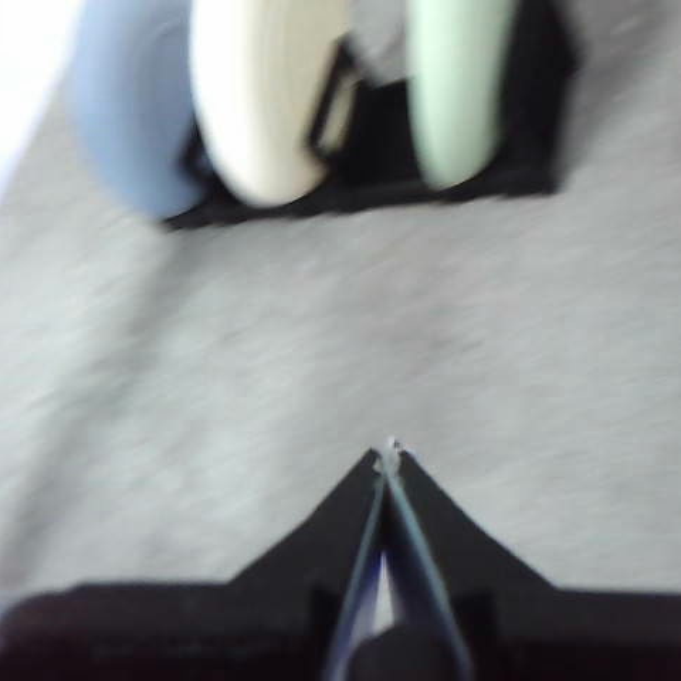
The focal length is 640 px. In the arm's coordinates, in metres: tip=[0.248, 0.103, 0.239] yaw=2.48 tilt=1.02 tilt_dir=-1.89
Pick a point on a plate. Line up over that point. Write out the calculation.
Plate: pixel (129, 78)
Going straight down, the gripper lands at: (622, 621)
Error right in the picture: about -0.249 m
Error up in the picture: about 0.355 m
Picture right, in the arm's axes = (cos(yaw), sin(yaw)) = (cos(2.48), sin(2.48)) = (-0.789, 0.614)
Picture up, in the arm's axes = (-sin(yaw), cos(yaw)) = (-0.614, -0.789)
Move = error right * picture right + error up * picture up = -0.249 * (-0.789, 0.614) + 0.355 * (-0.614, -0.789) = (-0.022, -0.433) m
Goal = tip + move = (0.248, 0.103) + (-0.022, -0.433) = (0.226, -0.330) m
Distance to move = sqrt((-0.022)^2 + (-0.433)^2) = 0.434 m
Already lined up (within 0.02 m)? 0.434 >= 0.02, so no
